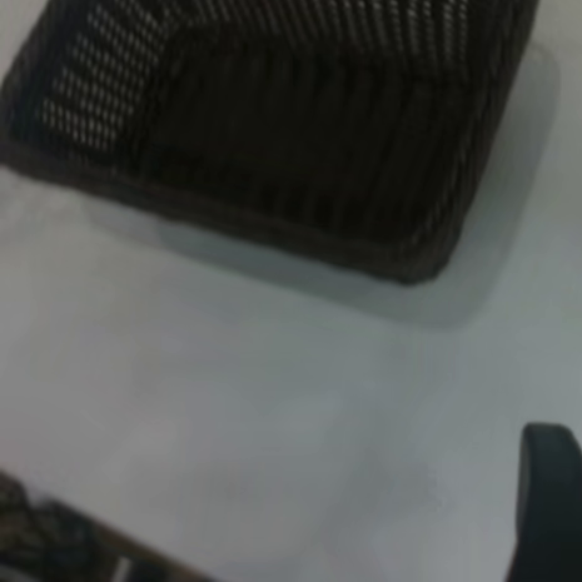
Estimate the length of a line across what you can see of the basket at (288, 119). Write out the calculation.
Real span ≈ 26.9 cm
Opposite edges: (41, 13), (494, 138)
Span in pixels = √((494 − 41)² + (138 − 13)²) = 470 px
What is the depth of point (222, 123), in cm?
51.6
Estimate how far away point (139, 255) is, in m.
0.524
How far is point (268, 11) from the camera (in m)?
0.498
